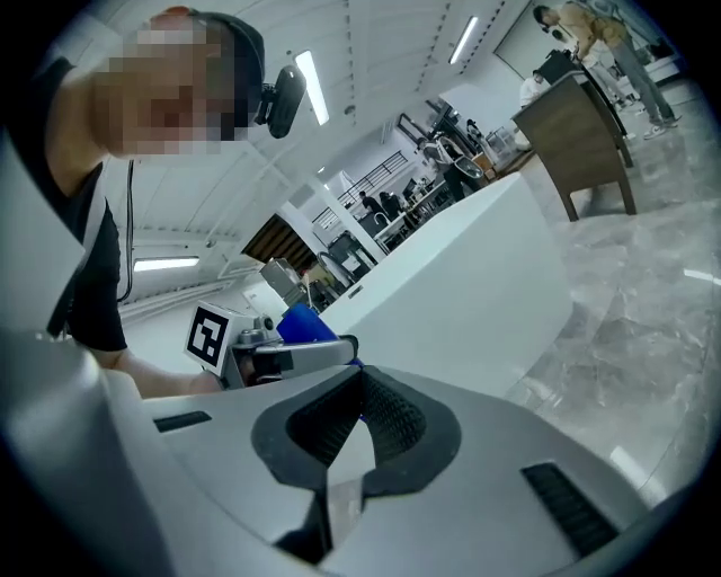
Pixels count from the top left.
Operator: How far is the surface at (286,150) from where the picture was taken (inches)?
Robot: 85.5 in from the camera.
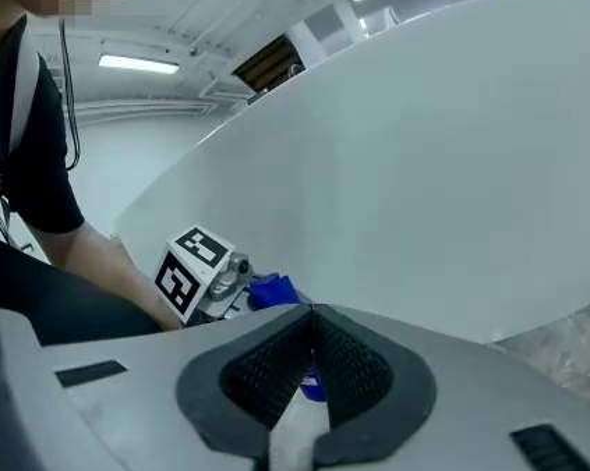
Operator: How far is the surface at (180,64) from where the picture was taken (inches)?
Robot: 104.4 in from the camera.
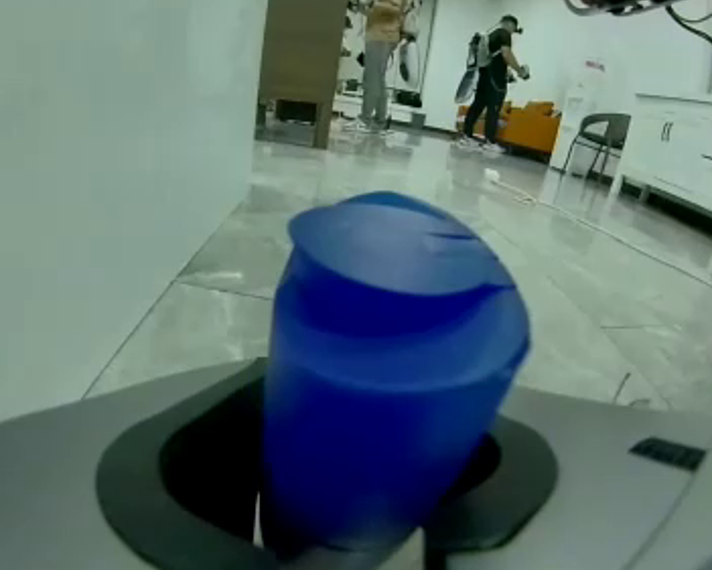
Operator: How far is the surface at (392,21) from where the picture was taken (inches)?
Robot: 74.2 in from the camera.
